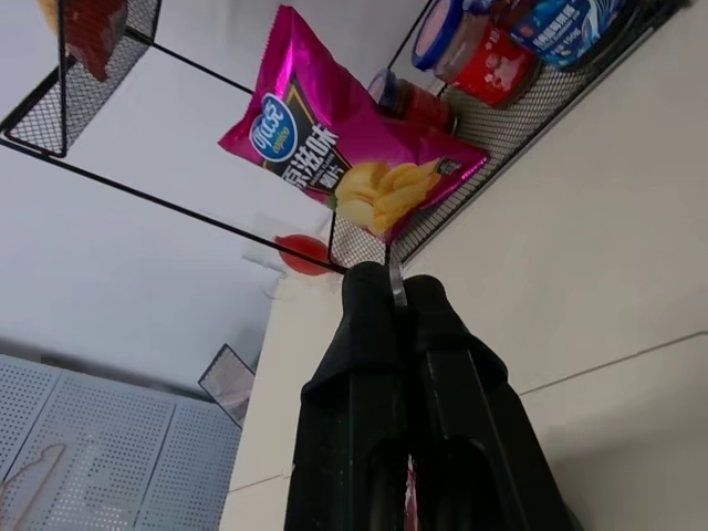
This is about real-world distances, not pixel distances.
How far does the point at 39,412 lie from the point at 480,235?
1.554 meters

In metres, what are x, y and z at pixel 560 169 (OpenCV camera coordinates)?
(0.127, -0.058, 0.259)

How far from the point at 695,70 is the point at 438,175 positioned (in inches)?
6.71

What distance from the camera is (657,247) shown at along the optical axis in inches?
7.33

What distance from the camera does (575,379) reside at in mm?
199

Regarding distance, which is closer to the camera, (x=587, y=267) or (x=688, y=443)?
(x=688, y=443)

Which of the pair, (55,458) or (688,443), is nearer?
(688,443)

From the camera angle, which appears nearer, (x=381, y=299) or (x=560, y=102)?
(x=381, y=299)

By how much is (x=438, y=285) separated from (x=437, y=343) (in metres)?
0.023

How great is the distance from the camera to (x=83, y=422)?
138.9 centimetres

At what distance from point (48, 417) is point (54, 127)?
1371 mm

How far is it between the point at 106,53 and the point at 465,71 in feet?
0.923

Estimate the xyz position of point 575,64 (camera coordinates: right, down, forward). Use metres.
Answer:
(0.134, -0.119, 0.252)

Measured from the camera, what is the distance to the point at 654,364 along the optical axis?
17.0 cm

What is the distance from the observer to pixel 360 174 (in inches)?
13.29

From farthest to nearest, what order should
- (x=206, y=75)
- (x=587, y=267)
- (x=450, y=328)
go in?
1. (x=206, y=75)
2. (x=587, y=267)
3. (x=450, y=328)

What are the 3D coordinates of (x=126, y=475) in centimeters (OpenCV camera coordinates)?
(-71.5, 67.2, 139.0)

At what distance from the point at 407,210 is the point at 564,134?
14.3 cm

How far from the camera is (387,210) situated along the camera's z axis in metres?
0.368

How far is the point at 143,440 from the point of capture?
4.751ft

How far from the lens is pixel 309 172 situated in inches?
13.72

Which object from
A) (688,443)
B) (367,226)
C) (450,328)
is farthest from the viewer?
(367,226)

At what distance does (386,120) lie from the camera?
1.065 ft
